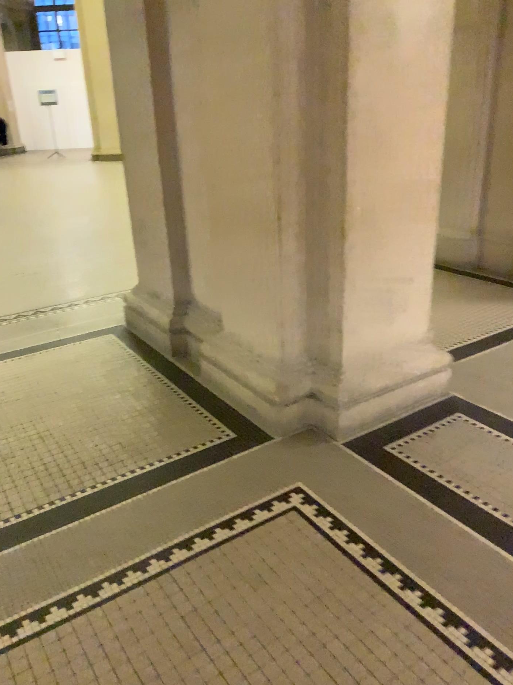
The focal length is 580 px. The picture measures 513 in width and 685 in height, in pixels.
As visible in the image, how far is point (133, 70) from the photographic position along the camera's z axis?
9.67 ft

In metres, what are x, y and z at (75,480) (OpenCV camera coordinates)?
(-0.71, 0.54, 2.29)

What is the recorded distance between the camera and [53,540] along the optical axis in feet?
6.47

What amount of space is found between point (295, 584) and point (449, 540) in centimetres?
54

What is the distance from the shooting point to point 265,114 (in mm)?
2178

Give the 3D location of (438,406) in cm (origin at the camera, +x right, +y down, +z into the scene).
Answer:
(85, 30, 273)

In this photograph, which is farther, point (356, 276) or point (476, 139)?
point (476, 139)

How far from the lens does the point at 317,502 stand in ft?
6.89

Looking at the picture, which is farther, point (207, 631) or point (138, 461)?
point (138, 461)

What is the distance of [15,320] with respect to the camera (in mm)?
4016

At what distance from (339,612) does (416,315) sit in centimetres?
147

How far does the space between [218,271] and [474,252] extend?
2.69 metres

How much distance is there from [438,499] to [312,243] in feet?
3.66

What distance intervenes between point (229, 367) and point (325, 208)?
89cm

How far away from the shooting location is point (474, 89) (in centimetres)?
434

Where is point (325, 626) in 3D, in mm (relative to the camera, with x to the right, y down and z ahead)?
(191, 782, 1610)

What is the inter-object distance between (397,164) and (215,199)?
0.83 m

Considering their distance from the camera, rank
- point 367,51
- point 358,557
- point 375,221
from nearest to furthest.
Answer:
point 358,557, point 367,51, point 375,221

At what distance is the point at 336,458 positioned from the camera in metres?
2.37

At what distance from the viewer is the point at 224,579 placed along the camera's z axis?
5.84 feet

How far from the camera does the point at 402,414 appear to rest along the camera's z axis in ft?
8.74

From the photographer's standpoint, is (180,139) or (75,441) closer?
(75,441)

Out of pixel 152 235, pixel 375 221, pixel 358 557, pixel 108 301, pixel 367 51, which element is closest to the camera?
pixel 358 557
